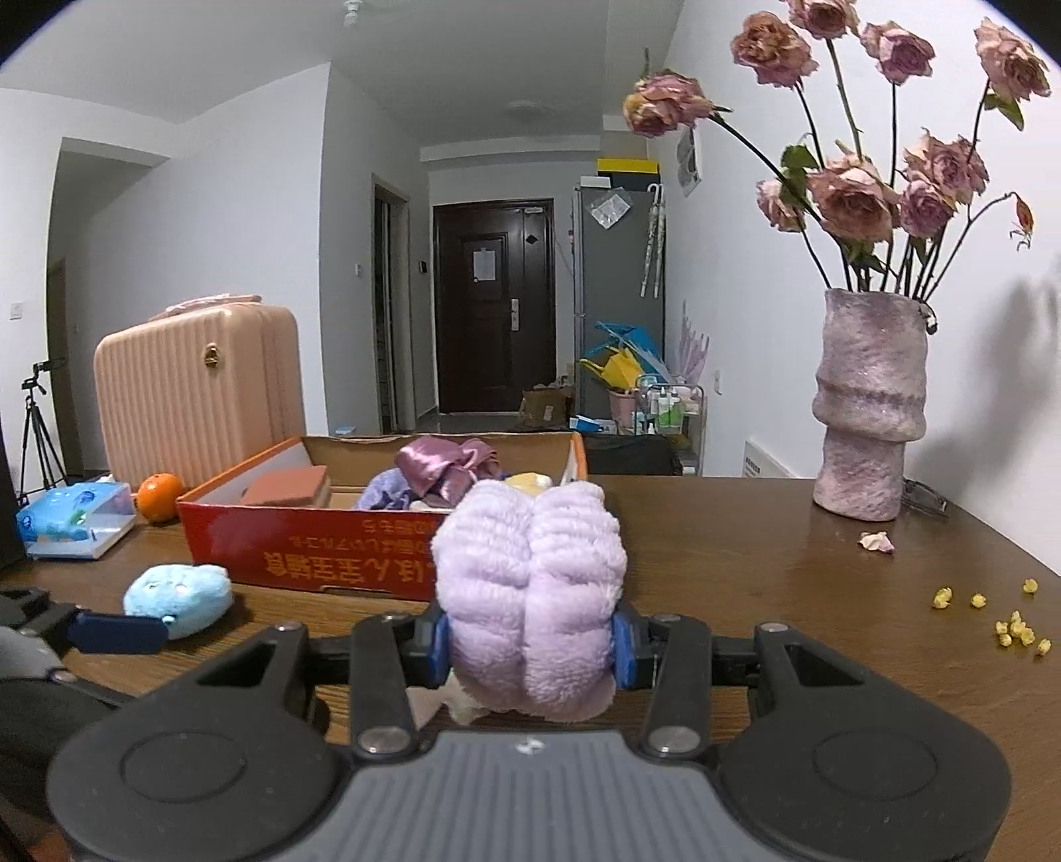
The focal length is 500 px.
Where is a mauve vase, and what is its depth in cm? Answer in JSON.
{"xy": [874, 339], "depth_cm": 37.9}
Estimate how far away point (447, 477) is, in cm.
37.0
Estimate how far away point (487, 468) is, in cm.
43.7
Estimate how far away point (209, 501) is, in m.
0.362
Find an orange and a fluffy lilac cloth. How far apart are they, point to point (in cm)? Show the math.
Orange: at (156, 498), depth ≈ 44.1 cm
Fluffy lilac cloth: at (532, 573), depth ≈ 12.0 cm
Offset across the image ≈ 42.4 cm
Depth offset = 44.1 − 12.0 = 32.1 cm
Total distance = √(offset across the image² + depth offset²) = √(42.4² + 32.1²) = 53.2 cm
